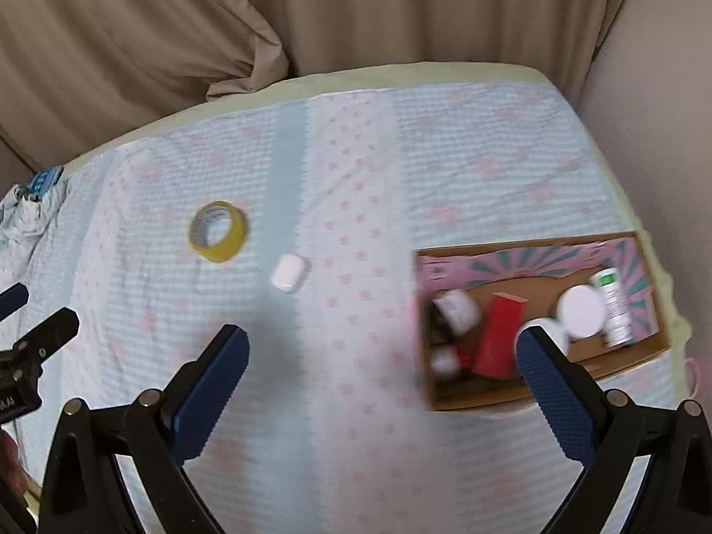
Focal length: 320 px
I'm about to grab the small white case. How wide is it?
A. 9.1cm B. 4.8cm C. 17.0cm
B

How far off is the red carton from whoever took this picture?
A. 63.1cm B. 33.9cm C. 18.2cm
B

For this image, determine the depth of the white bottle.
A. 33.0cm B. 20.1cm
A

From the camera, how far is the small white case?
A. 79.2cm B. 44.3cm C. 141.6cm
B

